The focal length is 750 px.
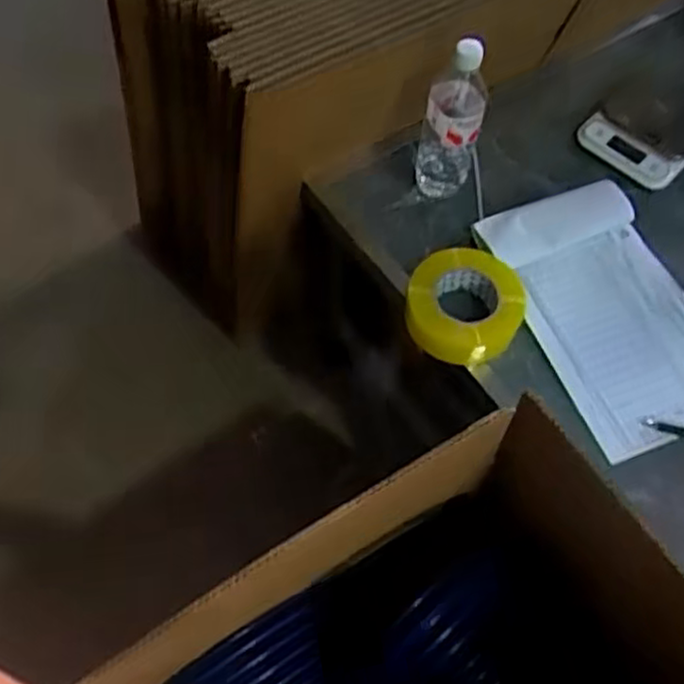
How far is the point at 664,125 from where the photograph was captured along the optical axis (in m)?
1.073

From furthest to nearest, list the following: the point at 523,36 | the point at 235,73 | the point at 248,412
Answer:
the point at 248,412, the point at 523,36, the point at 235,73

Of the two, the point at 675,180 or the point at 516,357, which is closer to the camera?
the point at 516,357

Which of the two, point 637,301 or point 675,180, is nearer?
point 637,301

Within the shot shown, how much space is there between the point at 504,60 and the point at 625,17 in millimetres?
288

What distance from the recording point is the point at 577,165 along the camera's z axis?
44.69 inches

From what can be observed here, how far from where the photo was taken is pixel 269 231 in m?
1.168

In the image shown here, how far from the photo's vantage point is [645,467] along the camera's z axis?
847mm

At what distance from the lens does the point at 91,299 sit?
162.3 centimetres

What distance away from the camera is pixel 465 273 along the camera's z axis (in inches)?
35.95

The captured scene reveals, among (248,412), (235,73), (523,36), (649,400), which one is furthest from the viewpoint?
(248,412)

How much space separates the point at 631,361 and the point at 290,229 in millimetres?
523

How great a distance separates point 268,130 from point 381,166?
17.9cm

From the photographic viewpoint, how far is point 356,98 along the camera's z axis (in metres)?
0.901

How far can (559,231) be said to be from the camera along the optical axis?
0.974m

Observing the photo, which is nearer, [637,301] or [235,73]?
[235,73]

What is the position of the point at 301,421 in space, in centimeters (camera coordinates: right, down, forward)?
(-7.4, 14.3, 134.7)

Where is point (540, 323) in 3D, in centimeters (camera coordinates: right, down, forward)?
(24.4, -2.3, 92.4)

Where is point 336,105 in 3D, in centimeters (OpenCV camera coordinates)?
(-0.6, -28.7, 90.8)

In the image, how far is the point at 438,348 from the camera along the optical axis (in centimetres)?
90.2

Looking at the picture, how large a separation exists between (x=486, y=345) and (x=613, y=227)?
25.5 centimetres

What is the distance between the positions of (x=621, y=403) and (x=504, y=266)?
8.51 inches

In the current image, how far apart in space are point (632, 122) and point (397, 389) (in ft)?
1.729
